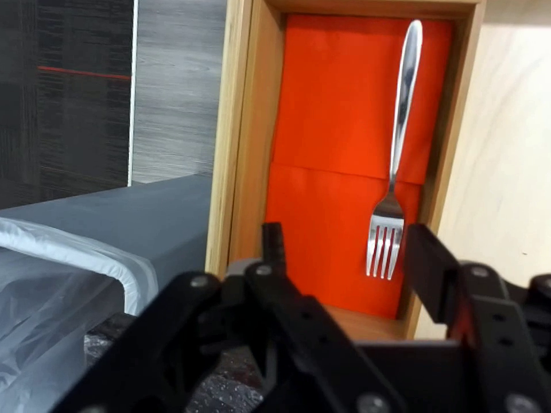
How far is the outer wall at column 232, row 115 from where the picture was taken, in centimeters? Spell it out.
Thirty-one centimetres
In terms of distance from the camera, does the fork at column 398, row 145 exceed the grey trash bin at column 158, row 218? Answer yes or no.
No
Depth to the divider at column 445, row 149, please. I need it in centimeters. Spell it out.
Twenty-nine centimetres
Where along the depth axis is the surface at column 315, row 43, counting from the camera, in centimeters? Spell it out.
Thirty-four centimetres
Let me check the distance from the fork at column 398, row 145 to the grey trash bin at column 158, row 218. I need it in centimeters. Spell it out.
Fifty centimetres
